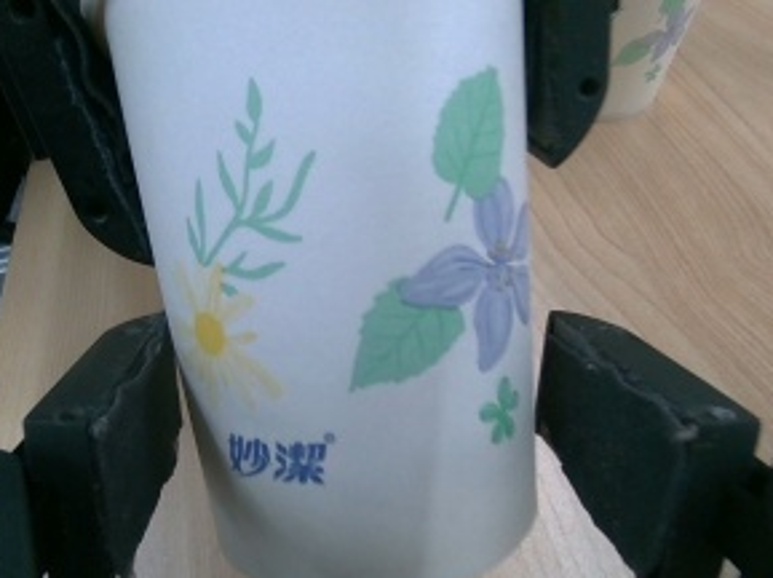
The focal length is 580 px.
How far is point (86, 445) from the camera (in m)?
0.06
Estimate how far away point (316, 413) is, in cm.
6.3
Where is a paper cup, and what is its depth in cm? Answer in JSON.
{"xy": [327, 113], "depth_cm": 5.5}
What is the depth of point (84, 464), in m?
0.06
